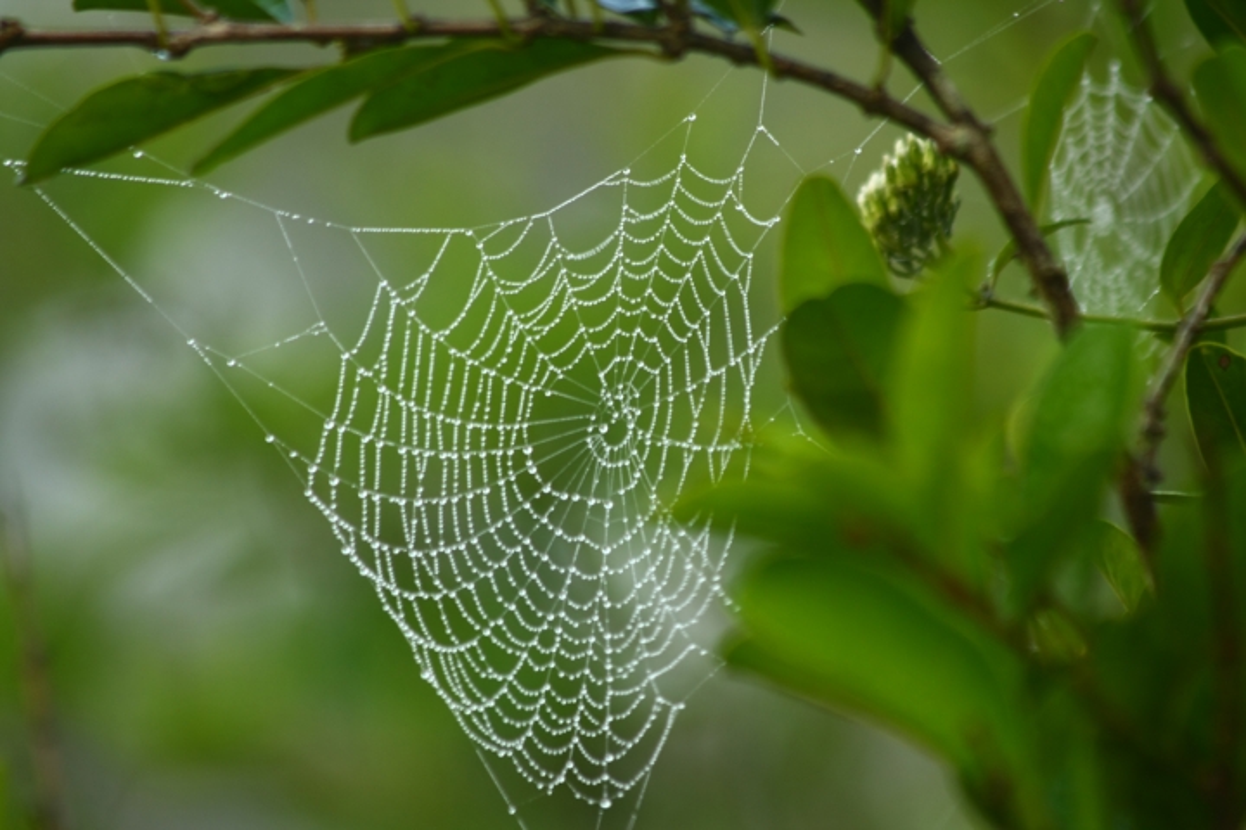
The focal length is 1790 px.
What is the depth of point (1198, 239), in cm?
50.7
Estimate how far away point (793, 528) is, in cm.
33.6
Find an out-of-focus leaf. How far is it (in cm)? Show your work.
Pixel: (940, 421)
Edge pixels: (937, 268), (950, 573)
Size in the image = √((950 - 937)² + (573 - 268)²) = 305 px
True size ≈ 5.6 cm
Depth = focal length · true size / size in the image = 1790 · 5.6 / 305 = 32.9 cm
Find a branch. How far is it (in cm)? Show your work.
Pixel: (992, 177)
Edge pixels: (878, 0), (1075, 325)
Size in the image = √((1075 - 878)² + (325 - 0)²) = 380 px
True size ≈ 8.7 cm
Depth = focal length · true size / size in the image = 1790 · 8.7 / 380 = 41.0 cm
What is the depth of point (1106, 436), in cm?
34.0
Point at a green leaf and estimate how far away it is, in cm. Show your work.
Pixel: (879, 654)
Edge pixels: (741, 585), (1021, 727)
Size in the image = √((1021 - 741)² + (727 - 585)²) = 314 px
True size ≈ 5.7 cm
Depth = focal length · true size / size in the image = 1790 · 5.7 / 314 = 32.5 cm
